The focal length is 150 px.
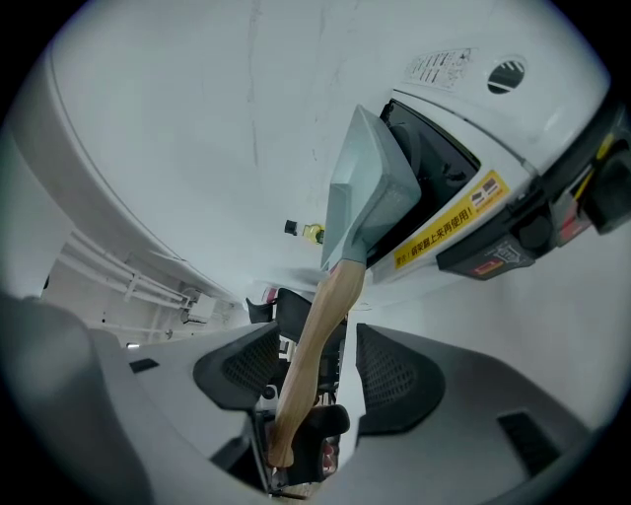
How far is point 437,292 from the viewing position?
0.448ft

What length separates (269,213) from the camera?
1.529 ft

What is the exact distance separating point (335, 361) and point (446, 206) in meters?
1.481

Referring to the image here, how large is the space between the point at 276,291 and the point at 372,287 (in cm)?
132.2

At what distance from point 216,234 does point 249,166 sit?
0.501 m

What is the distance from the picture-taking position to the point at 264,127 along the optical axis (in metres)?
0.232

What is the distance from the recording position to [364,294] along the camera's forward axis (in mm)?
162

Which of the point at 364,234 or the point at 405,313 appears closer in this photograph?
the point at 364,234

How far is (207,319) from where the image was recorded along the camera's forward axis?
307.2 cm

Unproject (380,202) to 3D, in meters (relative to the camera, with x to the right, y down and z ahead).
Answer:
(0.039, -0.033, 0.089)

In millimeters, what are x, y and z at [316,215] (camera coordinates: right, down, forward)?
(-6, -115, 441)

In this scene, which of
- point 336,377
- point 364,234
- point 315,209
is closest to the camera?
point 364,234

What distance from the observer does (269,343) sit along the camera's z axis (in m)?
0.080

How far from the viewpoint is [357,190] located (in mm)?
236

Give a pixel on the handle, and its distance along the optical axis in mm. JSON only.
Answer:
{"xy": [320, 317], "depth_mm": 103}

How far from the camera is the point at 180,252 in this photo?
3.598ft

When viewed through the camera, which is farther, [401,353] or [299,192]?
[299,192]

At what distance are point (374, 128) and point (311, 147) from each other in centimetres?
19.9
